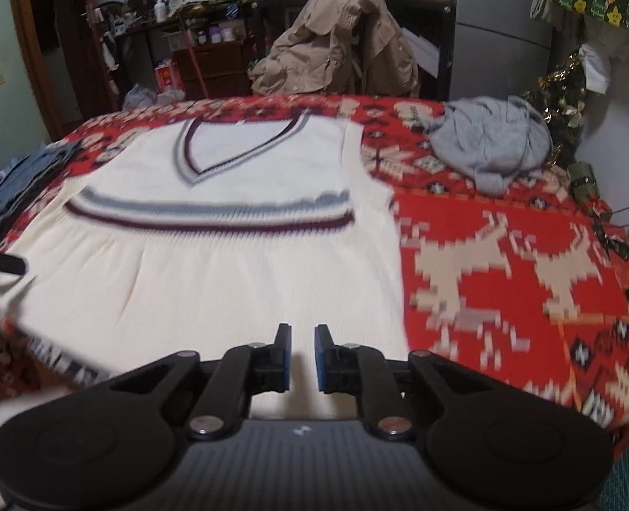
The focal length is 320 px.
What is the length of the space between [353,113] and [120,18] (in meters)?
2.277

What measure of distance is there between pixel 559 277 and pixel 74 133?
2.997 feet

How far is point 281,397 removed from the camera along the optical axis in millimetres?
167

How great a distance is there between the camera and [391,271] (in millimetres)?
224

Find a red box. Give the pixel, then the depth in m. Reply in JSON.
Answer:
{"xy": [168, 77], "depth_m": 1.767}

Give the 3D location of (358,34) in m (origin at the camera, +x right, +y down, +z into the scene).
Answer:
(0.157, -0.739, 0.882)

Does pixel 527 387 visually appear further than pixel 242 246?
No

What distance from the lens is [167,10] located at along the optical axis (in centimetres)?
141.6

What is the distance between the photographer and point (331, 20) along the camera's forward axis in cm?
80.1

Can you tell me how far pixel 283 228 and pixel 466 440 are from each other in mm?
228

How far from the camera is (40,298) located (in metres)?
0.218

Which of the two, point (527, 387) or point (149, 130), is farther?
point (149, 130)

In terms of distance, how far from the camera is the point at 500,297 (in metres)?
0.214

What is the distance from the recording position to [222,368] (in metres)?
0.080

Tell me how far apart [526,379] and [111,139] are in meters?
0.686

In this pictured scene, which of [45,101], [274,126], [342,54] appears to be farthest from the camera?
[45,101]

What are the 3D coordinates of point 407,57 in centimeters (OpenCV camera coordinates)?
(35.0, -72.9, 98.6)

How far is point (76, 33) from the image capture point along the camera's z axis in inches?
63.09
